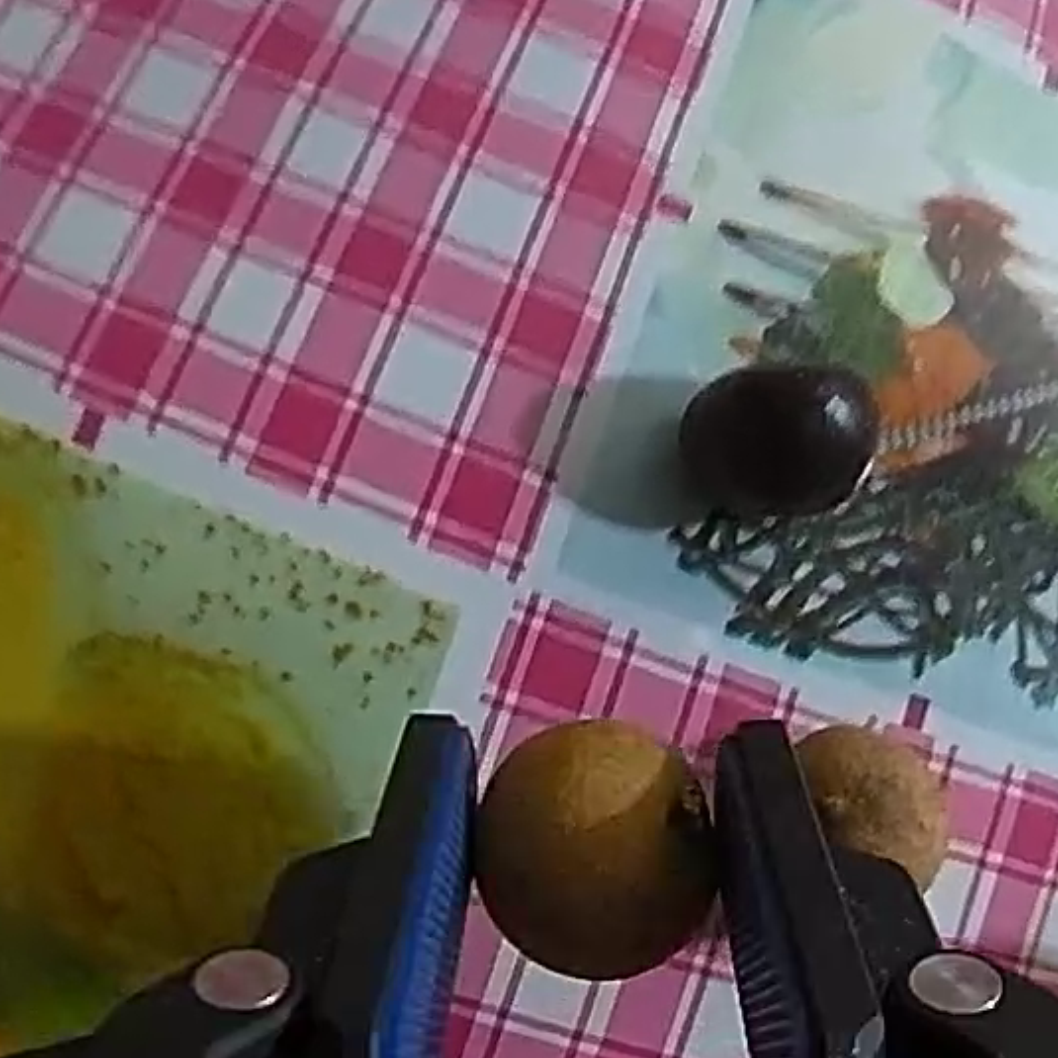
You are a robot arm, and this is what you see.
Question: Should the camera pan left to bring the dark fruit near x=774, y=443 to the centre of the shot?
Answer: no

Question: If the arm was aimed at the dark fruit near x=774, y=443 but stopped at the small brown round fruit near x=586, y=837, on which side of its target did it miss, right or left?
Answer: left

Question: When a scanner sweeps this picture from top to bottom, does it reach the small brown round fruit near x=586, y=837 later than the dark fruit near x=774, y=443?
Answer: yes

